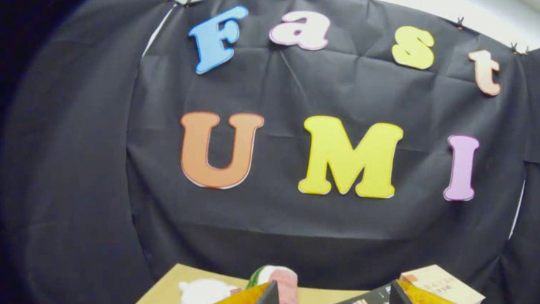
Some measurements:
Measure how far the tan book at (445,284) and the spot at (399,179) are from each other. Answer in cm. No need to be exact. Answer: ~47 cm
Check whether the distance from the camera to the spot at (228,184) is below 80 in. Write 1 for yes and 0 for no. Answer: 1
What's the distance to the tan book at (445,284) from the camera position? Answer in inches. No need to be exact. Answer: ~17 in
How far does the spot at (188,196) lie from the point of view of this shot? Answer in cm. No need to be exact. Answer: ~88 cm
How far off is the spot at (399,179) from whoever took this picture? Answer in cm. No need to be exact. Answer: ~74 cm
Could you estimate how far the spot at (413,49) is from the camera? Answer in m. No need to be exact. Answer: ~0.75 m
